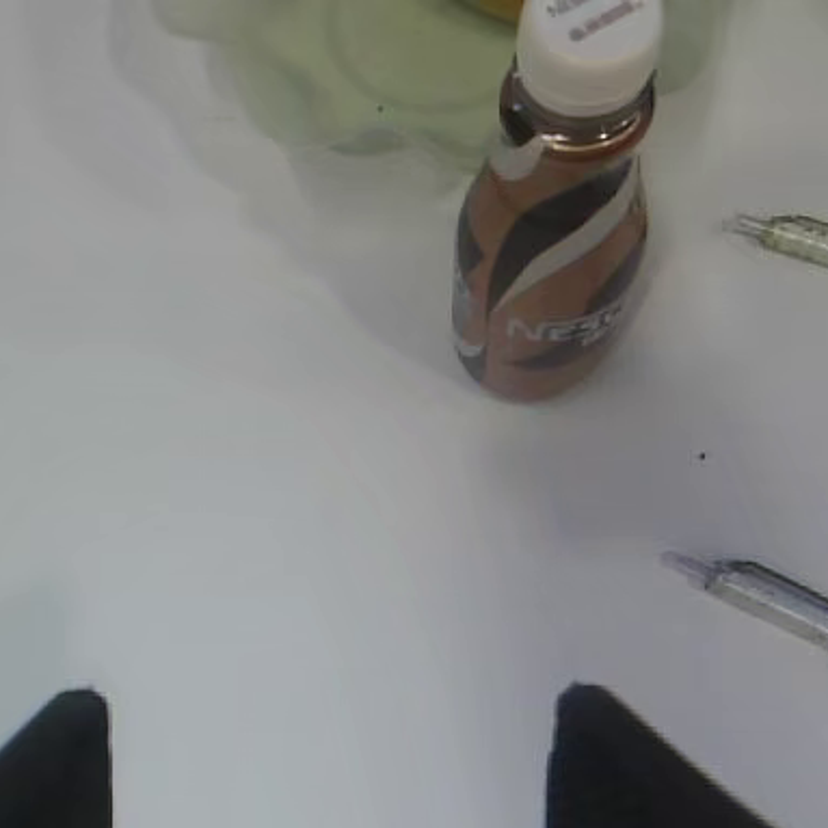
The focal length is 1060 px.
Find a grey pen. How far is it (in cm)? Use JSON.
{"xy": [770, 595], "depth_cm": 34.6}
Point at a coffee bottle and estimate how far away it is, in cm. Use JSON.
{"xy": [554, 217], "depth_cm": 28.2}
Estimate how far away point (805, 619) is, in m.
0.34
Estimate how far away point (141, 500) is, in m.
0.39
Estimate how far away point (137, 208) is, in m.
0.43
